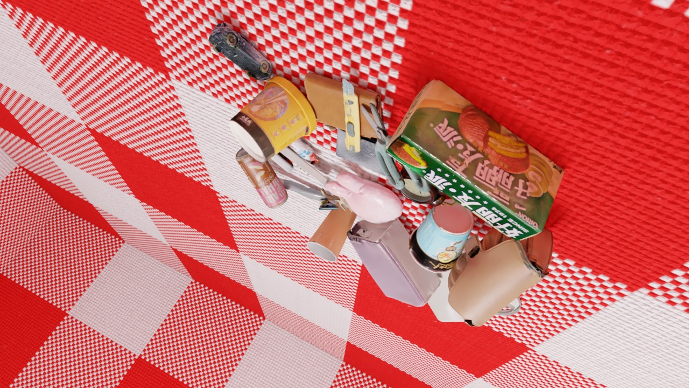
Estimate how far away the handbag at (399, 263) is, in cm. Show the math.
Edge pixels: (364, 220), (422, 305)
Real span across the line of sight ~ 23.2 cm
Span in pixels = sqrt((422 - 364)**2 + (305 - 220)**2) = 103 px
Focal length ~ 490 px
Distance from the camera = focal length * real span / span in pixels = 490 * 23.2 / 103 = 110.4 cm
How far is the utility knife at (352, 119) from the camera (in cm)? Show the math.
Edge pixels: (349, 82), (353, 152)
Real span across the line of sight ~ 11.4 cm
Span in pixels = sqrt((353 - 349)**2 + (152 - 82)**2) = 70 px
Distance from the camera = focal length * real span / span in pixels = 490 * 11.4 / 70 = 79.8 cm
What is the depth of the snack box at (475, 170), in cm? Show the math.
Edge pixels: (406, 114), (550, 209)
Real span across the line of sight ~ 24.6 cm
Span in pixels = sqrt((550 - 406)**2 + (209 - 114)**2) = 173 px
Distance from the camera = focal length * real span / span in pixels = 490 * 24.6 / 173 = 69.7 cm
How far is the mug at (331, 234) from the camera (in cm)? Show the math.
Edge pixels: (341, 207), (317, 257)
Real span across the line of sight ~ 12.8 cm
Span in pixels = sqrt((341 - 317)**2 + (257 - 207)**2) = 55 px
Distance from the camera = focal length * real span / span in pixels = 490 * 12.8 / 55 = 114.0 cm
